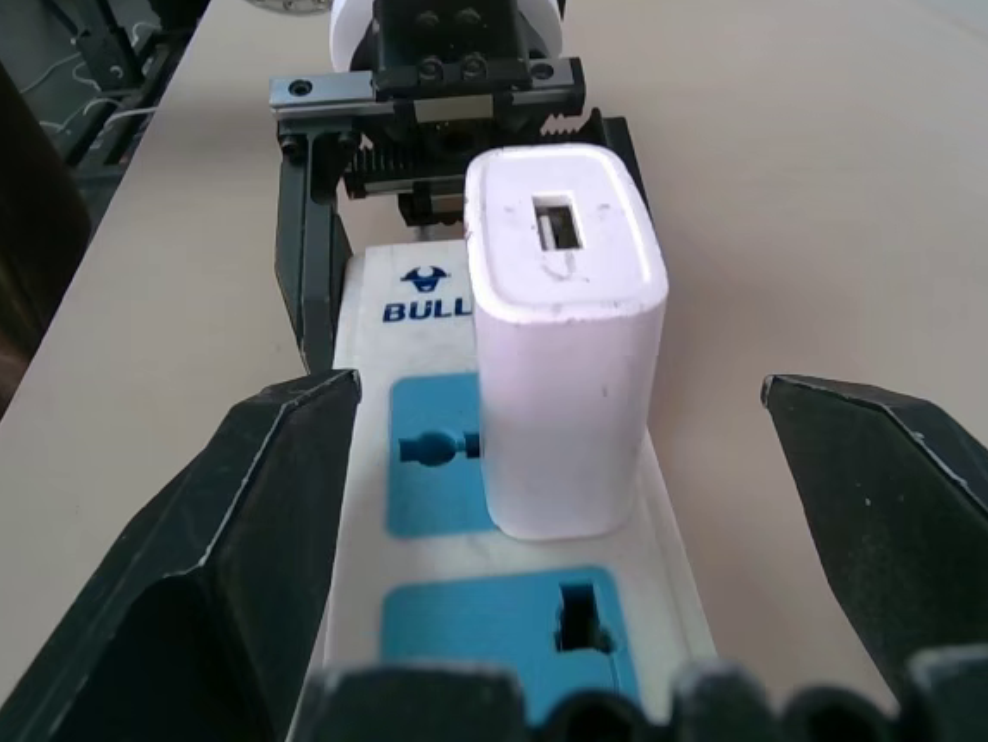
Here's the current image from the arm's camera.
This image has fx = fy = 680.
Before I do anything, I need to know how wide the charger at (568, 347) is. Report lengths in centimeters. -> about 2.5 centimeters
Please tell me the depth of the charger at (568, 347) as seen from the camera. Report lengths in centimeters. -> about 8.7 centimeters
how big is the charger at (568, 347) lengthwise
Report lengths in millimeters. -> about 62 millimeters
